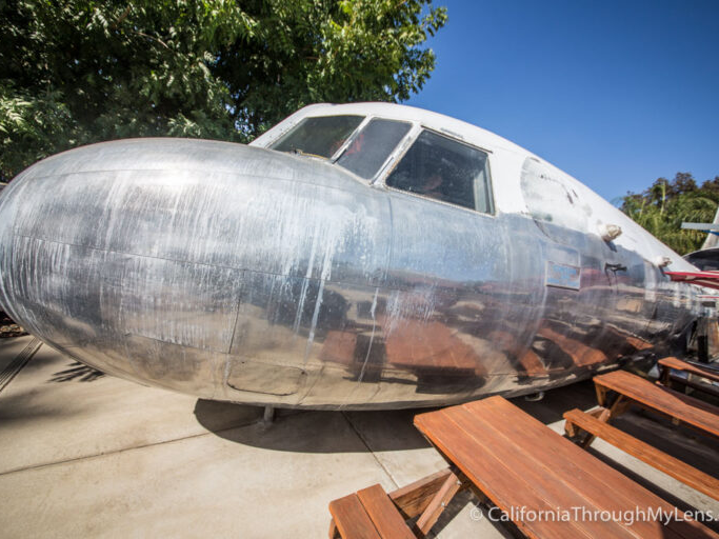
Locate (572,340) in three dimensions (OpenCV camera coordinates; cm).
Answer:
(179, 60, 256)

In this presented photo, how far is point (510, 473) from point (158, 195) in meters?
2.35

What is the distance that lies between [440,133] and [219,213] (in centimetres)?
174

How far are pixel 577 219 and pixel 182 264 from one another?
3.09m

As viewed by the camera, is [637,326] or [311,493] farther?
[637,326]

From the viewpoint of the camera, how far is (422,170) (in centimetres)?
220

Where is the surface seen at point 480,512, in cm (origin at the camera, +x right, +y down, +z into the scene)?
(86, 171, 216)

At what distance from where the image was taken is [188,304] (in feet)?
4.99

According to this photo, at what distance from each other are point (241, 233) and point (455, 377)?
5.44ft

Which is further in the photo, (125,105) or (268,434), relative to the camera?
(125,105)

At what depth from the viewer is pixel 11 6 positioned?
532cm

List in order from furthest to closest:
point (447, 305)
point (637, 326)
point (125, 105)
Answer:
point (125, 105) > point (637, 326) > point (447, 305)

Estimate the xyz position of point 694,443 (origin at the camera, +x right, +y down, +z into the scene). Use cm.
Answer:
(391, 203, 352)

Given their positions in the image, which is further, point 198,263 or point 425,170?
point 425,170

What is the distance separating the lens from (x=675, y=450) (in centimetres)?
336

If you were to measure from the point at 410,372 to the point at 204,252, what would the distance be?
4.46ft

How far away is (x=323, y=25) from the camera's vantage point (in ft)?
18.9

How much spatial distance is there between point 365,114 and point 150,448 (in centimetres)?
307

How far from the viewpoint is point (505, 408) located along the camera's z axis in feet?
7.33

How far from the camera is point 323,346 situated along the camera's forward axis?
1664mm

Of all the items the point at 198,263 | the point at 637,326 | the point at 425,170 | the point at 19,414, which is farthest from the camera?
the point at 637,326

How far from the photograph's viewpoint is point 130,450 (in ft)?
7.62

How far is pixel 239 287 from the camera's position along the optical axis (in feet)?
4.99
